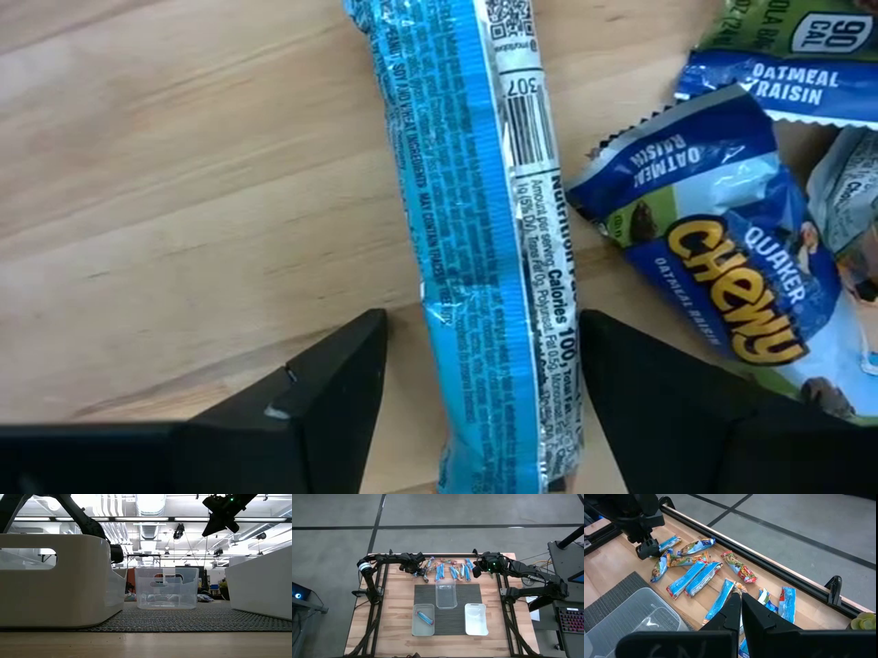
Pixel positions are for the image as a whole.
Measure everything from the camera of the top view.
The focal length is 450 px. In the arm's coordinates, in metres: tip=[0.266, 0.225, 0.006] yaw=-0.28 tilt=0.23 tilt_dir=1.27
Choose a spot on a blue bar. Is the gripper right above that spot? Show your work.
Blue bar: at (479, 235)
Going straight down, the gripper lands at: (483, 327)
Gap right in the picture: about -0.003 m
Gap up in the picture: about 0.025 m
Picture right, in the arm's axes = (cos(yaw), sin(yaw)) = (cos(-0.28), sin(-0.28)) = (0.961, -0.276)
Picture up, in the arm's axes = (-sin(yaw), cos(yaw)) = (0.276, 0.961)
Move = gap right * picture right + gap up * picture up = -0.003 * (0.961, -0.276) + 0.025 * (0.276, 0.961) = (0.004, 0.025) m
Target = tip + move = (0.266, 0.225) + (0.004, 0.025) = (0.270, 0.250) m
Distance to move = sqrt(0.004^2 + 0.025^2) = 0.025 m
Lined up (within 0.02 m)? 0.025 >= 0.02, so no
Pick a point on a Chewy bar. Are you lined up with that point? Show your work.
Chewy bar: at (700, 261)
Going straight down, the gripper lands at: (483, 327)
Gap right in the picture: about 0.039 m
Gap up in the picture: about 0.021 m
Picture right, in the arm's axes = (cos(yaw), sin(yaw)) = (cos(-0.28), sin(-0.28)) = (0.961, -0.276)
Picture up, in the arm's axes = (-sin(yaw), cos(yaw)) = (0.276, 0.961)
Move = gap right * picture right + gap up * picture up = 0.039 * (0.961, -0.276) + 0.021 * (0.276, 0.961) = (0.043, 0.009) m
Target = tip + move = (0.266, 0.225) + (0.043, 0.009) = (0.309, 0.234) m
Distance to move = sqrt(0.043^2 + 0.009^2) = 0.044 m
Lined up (within 0.02 m)? 0.044 >= 0.02, so no
